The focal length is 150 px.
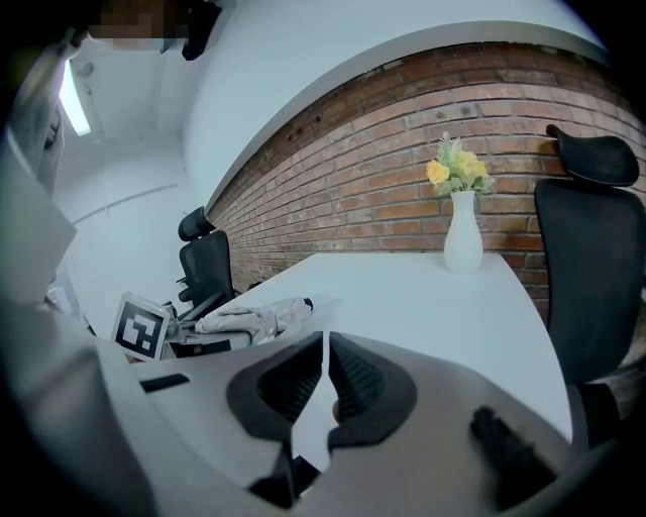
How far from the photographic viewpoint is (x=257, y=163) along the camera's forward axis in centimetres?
88.9

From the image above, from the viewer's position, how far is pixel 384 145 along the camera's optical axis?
0.45 m

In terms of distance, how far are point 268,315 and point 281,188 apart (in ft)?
2.63

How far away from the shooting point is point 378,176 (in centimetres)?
50.7

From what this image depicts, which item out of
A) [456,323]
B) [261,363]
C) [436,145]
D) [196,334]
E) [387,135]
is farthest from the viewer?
[387,135]

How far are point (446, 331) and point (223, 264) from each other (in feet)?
3.40

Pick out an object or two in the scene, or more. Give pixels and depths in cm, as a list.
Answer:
- vase [462,235]: 29.5 cm

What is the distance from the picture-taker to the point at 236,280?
225.0 centimetres

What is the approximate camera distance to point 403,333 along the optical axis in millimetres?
231

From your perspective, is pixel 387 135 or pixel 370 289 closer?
pixel 370 289

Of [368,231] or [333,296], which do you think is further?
[368,231]

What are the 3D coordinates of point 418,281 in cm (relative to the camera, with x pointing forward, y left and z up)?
(35.9, -24.2, -6.0)

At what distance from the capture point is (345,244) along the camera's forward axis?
71.3 cm

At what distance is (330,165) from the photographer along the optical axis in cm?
60.1

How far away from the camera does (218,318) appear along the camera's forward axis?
0.20 meters

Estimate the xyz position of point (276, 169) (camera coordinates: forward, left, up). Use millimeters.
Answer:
(809, 293, 528)

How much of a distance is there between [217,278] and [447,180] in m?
1.15

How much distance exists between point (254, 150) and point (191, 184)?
6.835ft
